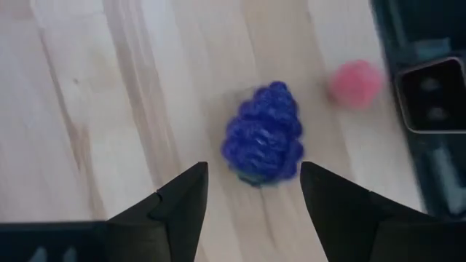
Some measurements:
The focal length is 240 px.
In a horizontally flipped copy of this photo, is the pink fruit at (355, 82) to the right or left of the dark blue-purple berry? Left.
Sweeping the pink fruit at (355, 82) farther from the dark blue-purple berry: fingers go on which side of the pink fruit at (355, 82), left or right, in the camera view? Left.
